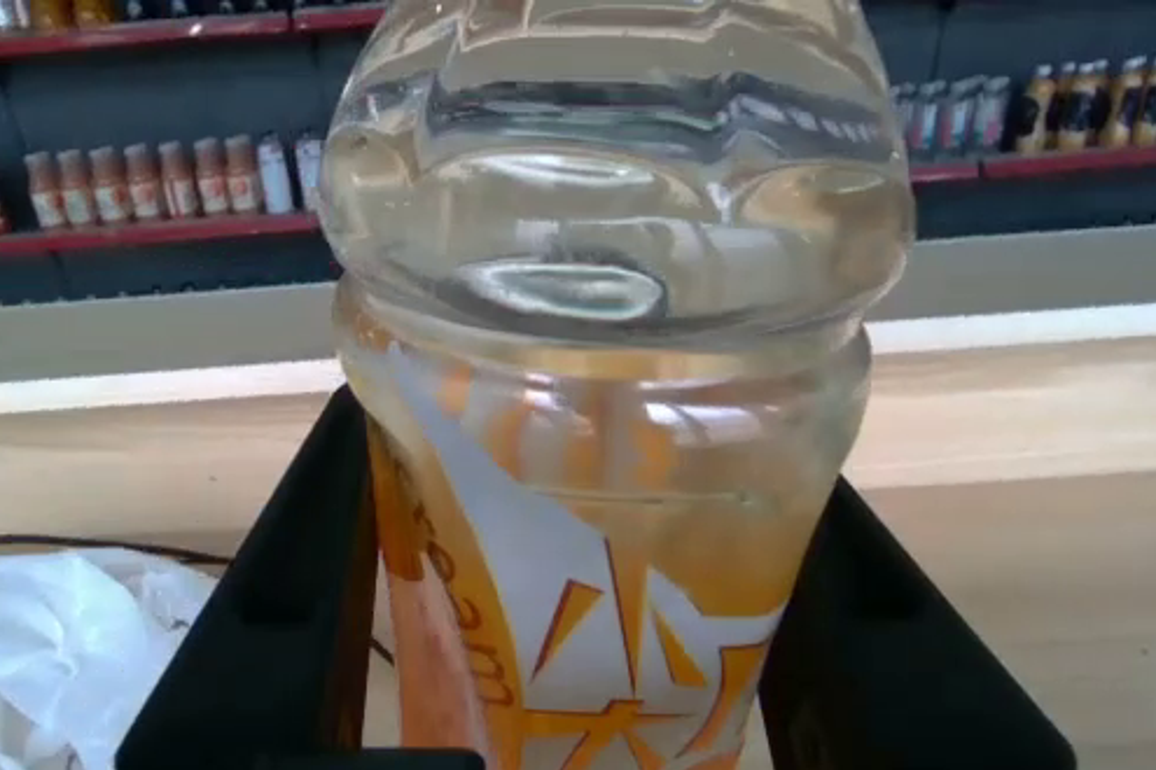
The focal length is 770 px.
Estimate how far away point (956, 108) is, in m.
1.589
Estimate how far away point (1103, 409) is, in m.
0.516
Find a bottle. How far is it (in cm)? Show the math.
Position in the image: (148, 201)
Edges: (139, 144), (149, 221)
Apparent span = √((149 − 139)² + (221 − 144)²) = 78 px
Real span ≈ 15.7 cm
Distance = focal length × real span ÷ apparent span = 770 × 15.7 ÷ 78 = 155.0 cm
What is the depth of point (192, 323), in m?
0.447
